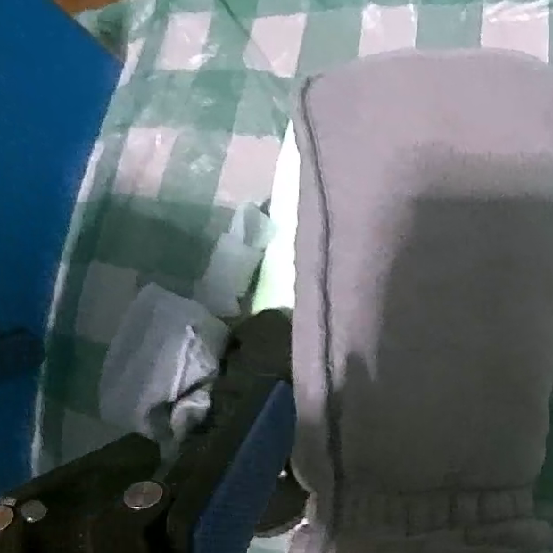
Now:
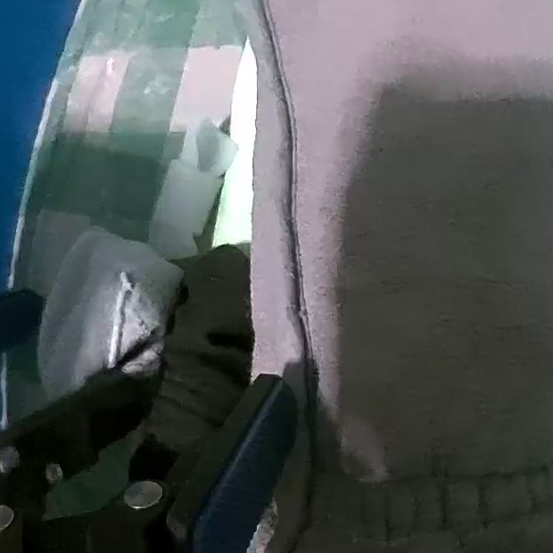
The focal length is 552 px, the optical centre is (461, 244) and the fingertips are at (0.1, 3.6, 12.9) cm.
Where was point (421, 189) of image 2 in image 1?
[433, 272]
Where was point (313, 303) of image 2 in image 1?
[342, 358]
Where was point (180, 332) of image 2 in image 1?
[232, 375]
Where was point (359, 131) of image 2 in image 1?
[385, 227]
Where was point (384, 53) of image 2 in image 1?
[407, 164]
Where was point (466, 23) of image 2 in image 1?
[476, 149]
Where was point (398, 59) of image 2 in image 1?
[417, 170]
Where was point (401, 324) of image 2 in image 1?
[416, 373]
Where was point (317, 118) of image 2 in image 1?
[351, 213]
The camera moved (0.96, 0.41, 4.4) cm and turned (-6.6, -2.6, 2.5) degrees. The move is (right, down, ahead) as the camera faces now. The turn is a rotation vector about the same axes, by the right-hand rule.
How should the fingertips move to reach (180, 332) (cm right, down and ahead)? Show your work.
In image 1: (232, 375)
Lens distortion: too large to triangulate
Depth ≈ 13.9 cm
Right of the camera ≈ -7.9 cm
Down from the camera ≈ 2.4 cm
Offset = (right, down, depth) - fingertips = (-7.9, 2.4, 13.9) - (0.1, 3.6, 12.9) = (-8.0, -1.2, 1.0) cm
Is that point where the fingertips would close? no
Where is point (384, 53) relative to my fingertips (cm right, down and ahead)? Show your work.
In image 1: (407, 164)
Lens distortion: too large to triangulate
Depth ≈ 13.4 cm
Right of the camera ≈ -2.0 cm
Down from the camera ≈ -4.9 cm
Offset = (right, down, depth) - fingertips = (-2.0, -4.9, 13.4) - (0.1, 3.6, 12.9) = (-2.1, -8.5, 0.5) cm
Is that point where the fingertips would close? no
